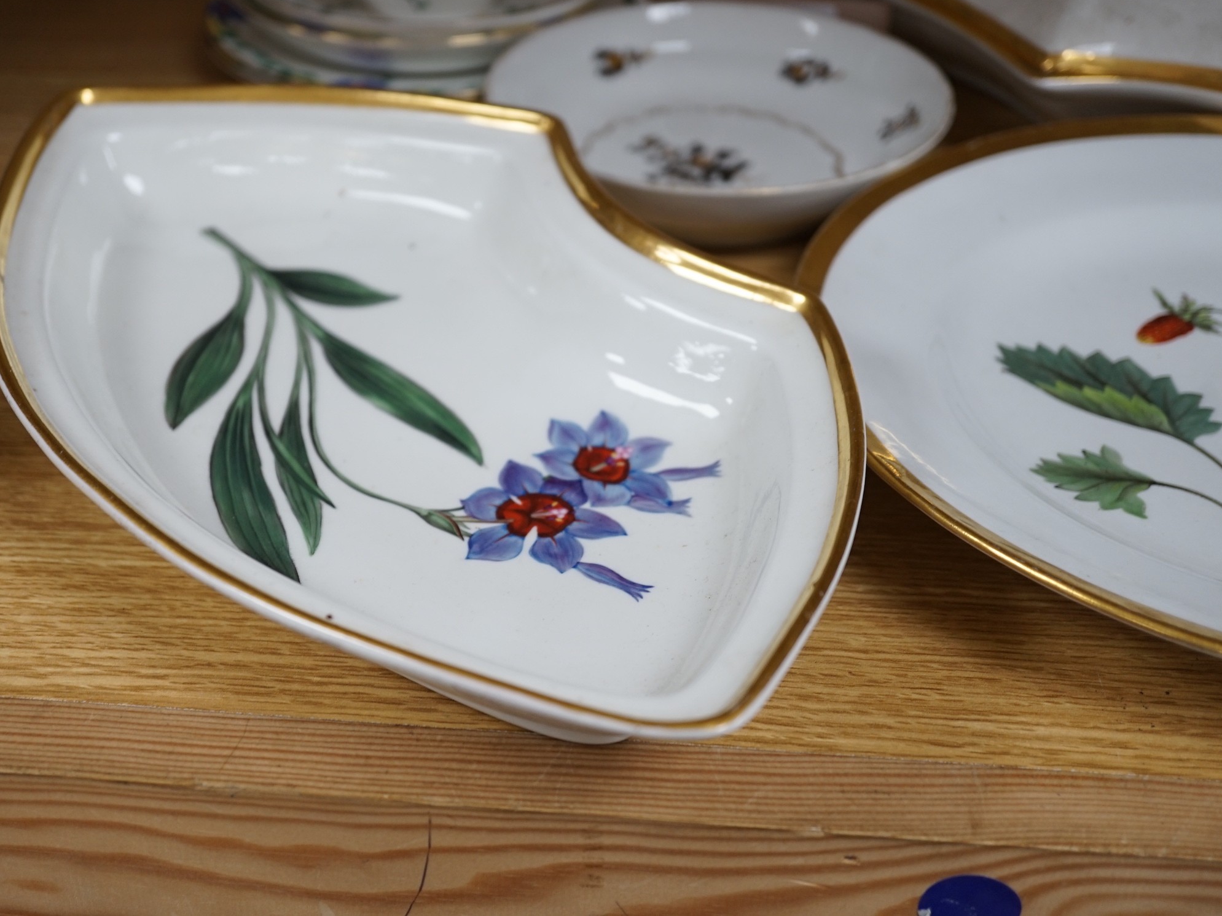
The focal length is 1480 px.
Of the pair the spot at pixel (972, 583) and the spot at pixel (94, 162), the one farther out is the spot at pixel (94, 162).
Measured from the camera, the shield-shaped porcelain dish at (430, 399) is 46.9 centimetres away.
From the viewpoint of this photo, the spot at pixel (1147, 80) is 57.9 centimetres away.
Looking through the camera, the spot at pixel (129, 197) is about 53.1 centimetres away.
